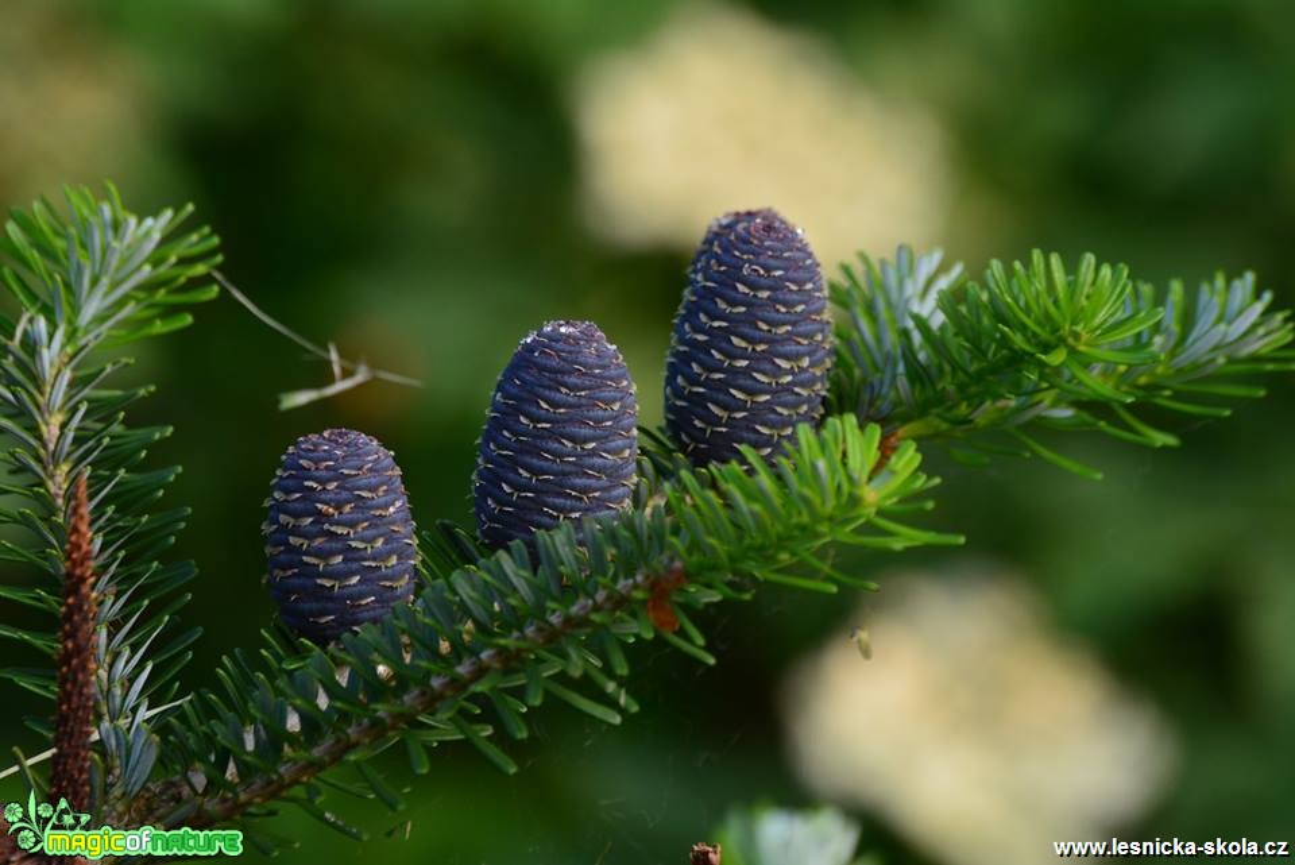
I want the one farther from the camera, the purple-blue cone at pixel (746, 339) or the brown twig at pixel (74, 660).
the purple-blue cone
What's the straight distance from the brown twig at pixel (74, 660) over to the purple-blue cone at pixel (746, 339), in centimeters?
16.9 centimetres
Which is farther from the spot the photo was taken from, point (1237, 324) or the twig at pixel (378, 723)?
point (1237, 324)
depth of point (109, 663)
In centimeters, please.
42.9 centimetres
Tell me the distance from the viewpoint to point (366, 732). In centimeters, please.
42.4 centimetres
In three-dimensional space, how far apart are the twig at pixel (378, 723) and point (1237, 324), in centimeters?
22.2 centimetres
